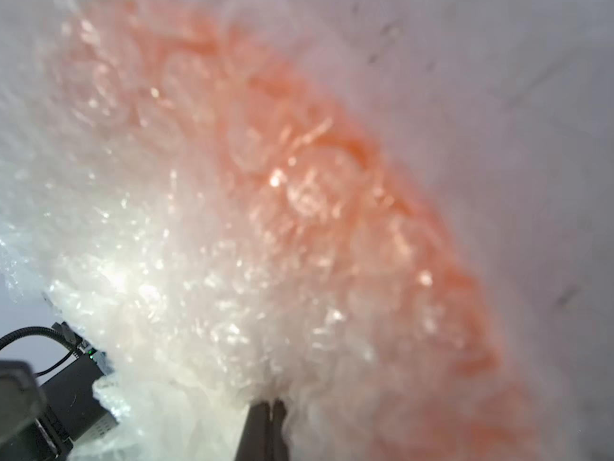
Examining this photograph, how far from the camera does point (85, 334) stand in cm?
10.3

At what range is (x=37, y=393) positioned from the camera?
0.241ft

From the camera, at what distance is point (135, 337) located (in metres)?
0.10

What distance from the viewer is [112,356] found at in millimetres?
106

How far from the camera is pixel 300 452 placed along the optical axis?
0.234ft
